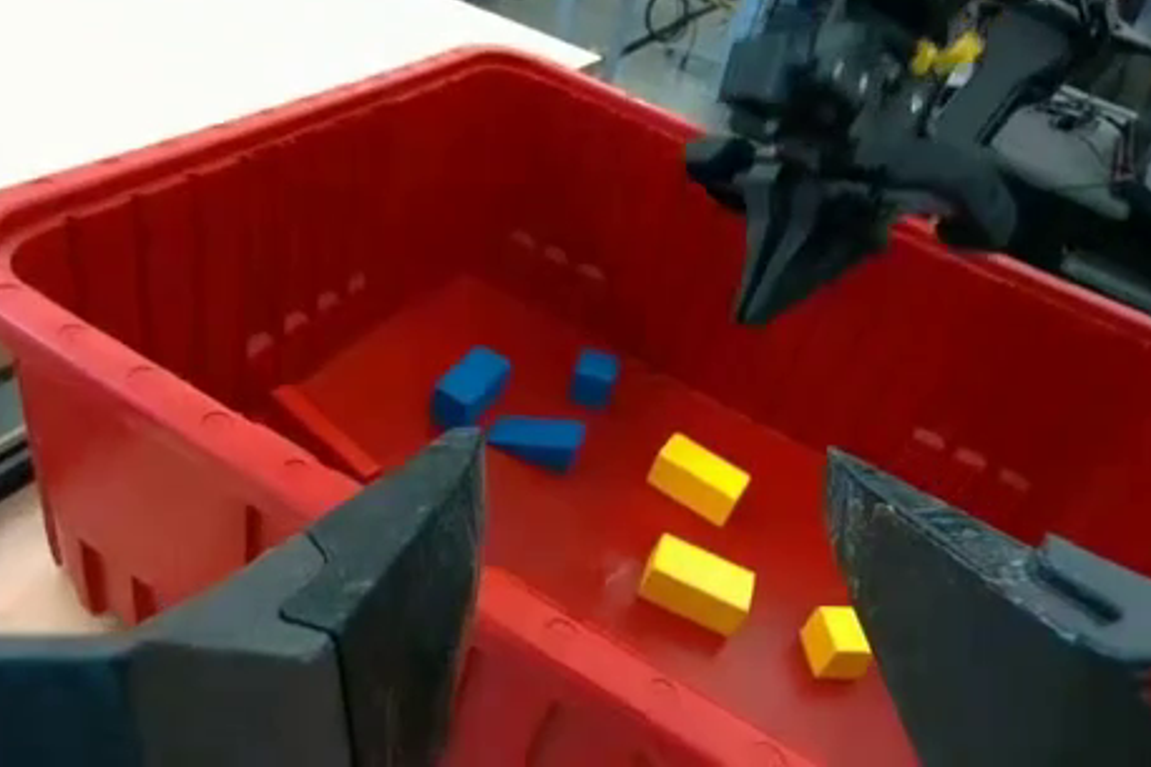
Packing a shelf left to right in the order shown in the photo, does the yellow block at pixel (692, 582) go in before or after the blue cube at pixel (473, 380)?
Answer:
after
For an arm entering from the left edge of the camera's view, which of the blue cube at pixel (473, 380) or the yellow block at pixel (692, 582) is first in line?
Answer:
the blue cube
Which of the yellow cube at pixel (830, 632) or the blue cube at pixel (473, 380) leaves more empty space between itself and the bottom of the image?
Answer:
the blue cube
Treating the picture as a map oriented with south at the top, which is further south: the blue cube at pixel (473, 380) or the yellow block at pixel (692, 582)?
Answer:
the blue cube
